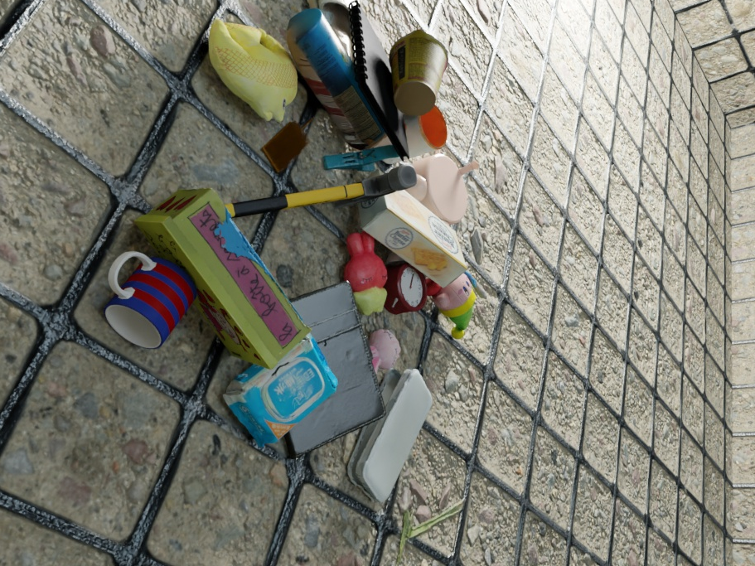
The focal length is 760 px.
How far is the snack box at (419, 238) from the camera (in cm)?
125.9
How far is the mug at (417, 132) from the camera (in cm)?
130.4
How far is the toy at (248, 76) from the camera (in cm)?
108.0
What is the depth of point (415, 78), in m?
1.188
